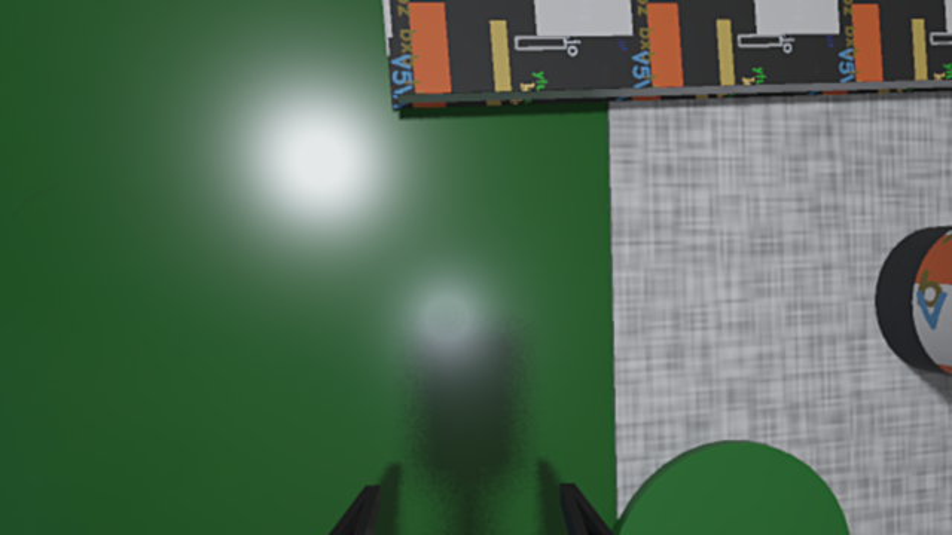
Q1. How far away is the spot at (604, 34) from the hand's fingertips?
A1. 142mm, roughly.

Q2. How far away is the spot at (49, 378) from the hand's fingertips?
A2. 131mm, roughly.

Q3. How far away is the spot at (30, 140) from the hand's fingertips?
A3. 162mm, roughly.

